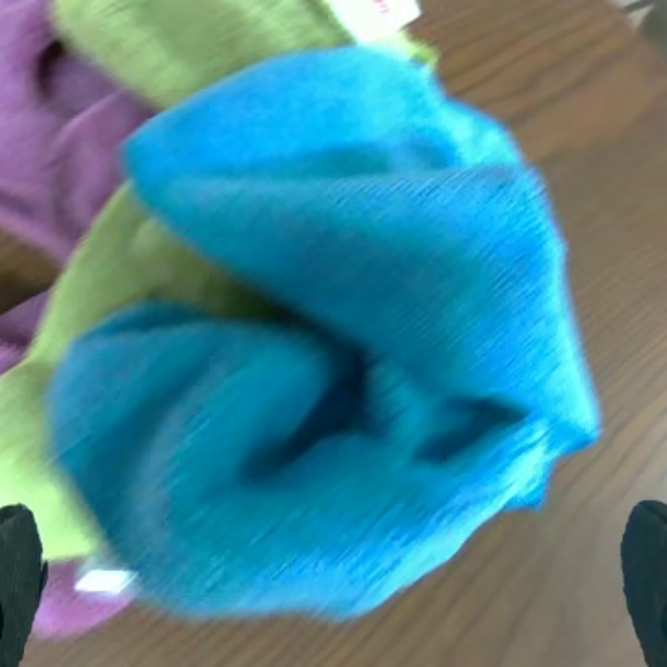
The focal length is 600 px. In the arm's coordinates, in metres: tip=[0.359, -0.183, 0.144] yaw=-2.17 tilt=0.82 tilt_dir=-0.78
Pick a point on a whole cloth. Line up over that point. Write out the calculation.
Whole cloth: at (293, 453)
Spot straight below the gripper: (284, 555)
Gap right in the picture ≈ 0.004 m
Gap up in the picture ≈ 0.027 m
Picture right, in the arm's axes = (cos(yaw), sin(yaw)) = (cos(-2.17), sin(-2.17)) = (-0.564, -0.826)
Picture up, in the arm's axes = (-sin(yaw), cos(yaw)) = (0.826, -0.564)
Move = gap right · picture right + gap up · picture up = 0.004 · (-0.564, -0.826) + 0.027 · (0.826, -0.564) = (0.020, -0.019) m
Target = tip + move = (0.359, -0.183) + (0.020, -0.019) = (0.379, -0.202) m
Distance to move = √(0.020² + (-0.019)²) = 0.028 m
Lined up before moving (within 0.02 m)? 0.028 ≥ 0.02, so no
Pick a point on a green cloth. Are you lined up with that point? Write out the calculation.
Green cloth: at (173, 45)
Spot straight below the gripper: (284, 555)
Gap right in the picture ≈ -0.040 m
Gap up in the picture ≈ 0.162 m
Picture right, in the arm's axes = (cos(yaw), sin(yaw)) = (cos(-2.17), sin(-2.17)) = (-0.564, -0.826)
Picture up, in the arm's axes = (-sin(yaw), cos(yaw)) = (0.826, -0.564)
Move = gap right · picture right + gap up · picture up = -0.040 · (-0.564, -0.826) + 0.162 · (0.826, -0.564) = (0.156, -0.058) m
Target = tip + move = (0.359, -0.183) + (0.156, -0.058) = (0.515, -0.241) m
Distance to move = √(0.156² + (-0.058)²) = 0.166 m
Lined up (within 0.02 m)? 0.166 ≥ 0.02, so no
